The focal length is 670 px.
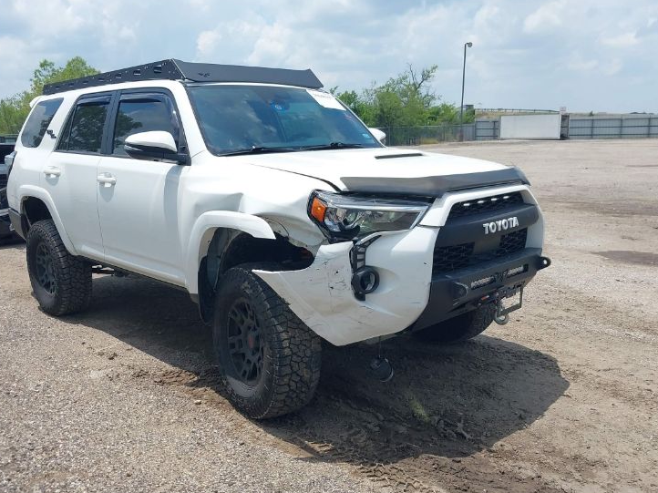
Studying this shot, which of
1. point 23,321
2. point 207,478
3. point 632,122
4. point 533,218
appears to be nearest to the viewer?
point 207,478

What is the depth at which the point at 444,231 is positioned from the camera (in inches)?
145

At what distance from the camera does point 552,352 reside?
5.32 m

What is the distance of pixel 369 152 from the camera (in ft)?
15.1

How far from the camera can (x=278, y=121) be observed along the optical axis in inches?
196

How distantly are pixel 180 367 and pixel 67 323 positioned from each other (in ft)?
5.78

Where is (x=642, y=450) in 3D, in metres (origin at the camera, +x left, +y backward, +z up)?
(-1.76, -3.77, -1.14)

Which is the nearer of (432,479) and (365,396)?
(432,479)

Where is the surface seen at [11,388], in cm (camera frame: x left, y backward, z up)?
(225, -466, -101)

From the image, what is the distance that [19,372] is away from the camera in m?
4.98

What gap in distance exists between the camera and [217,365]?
4.97 meters

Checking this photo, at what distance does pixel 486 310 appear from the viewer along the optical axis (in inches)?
199

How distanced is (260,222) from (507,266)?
1523 mm

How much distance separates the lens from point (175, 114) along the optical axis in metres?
4.79

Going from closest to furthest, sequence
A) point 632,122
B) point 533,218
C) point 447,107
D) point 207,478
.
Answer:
point 207,478 → point 533,218 → point 632,122 → point 447,107

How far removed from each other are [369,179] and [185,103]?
182 centimetres

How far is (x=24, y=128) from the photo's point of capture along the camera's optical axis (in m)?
6.89

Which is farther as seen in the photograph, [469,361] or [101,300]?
[101,300]

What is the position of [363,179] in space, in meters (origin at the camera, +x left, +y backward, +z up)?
(-0.18, -3.62, 0.36)

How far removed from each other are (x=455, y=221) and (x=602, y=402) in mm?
1682

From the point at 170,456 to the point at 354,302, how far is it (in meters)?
1.36

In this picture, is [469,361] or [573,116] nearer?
[469,361]

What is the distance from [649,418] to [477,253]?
1495 mm
